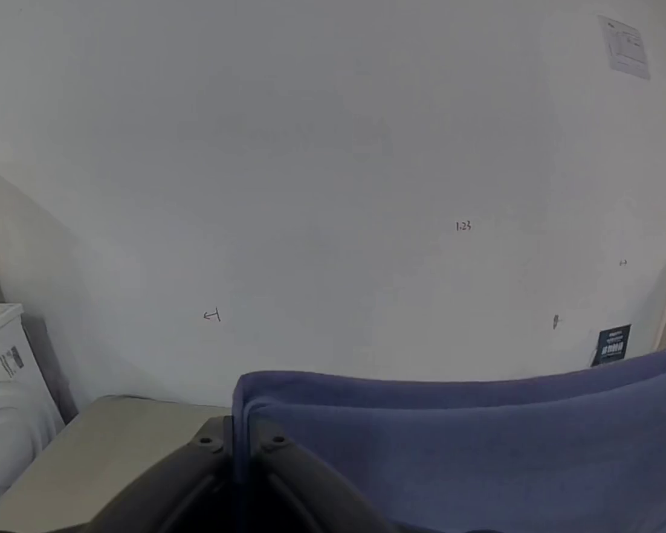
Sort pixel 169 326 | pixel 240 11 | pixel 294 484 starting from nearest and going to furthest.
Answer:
1. pixel 294 484
2. pixel 240 11
3. pixel 169 326

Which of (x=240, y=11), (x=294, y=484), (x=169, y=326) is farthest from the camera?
(x=169, y=326)

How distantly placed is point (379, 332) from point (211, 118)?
668 millimetres

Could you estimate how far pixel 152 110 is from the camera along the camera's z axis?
0.695 m

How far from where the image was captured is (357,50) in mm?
685

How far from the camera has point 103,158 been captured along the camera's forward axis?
0.718 meters

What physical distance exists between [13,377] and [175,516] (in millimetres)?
1082

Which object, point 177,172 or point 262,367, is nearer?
point 177,172

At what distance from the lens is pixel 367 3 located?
0.650 metres

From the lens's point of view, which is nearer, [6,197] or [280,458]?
[280,458]

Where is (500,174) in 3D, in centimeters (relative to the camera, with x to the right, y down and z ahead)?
(42.0, -21.7, 77.8)

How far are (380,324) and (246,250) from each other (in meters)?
0.386

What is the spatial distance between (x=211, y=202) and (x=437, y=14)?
2.360 ft

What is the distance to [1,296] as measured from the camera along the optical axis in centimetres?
82.0

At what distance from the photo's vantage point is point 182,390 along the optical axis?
3.047 feet

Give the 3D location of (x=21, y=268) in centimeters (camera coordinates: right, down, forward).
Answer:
(-99.8, 0.2, 79.3)

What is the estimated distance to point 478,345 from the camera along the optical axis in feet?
2.977

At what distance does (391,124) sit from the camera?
0.738 m

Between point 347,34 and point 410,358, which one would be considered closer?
point 347,34

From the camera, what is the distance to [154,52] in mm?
650

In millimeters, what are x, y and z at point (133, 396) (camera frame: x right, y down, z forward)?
(-623, 430, 923)

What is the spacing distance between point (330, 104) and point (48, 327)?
1114 millimetres

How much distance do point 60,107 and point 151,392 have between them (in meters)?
0.920
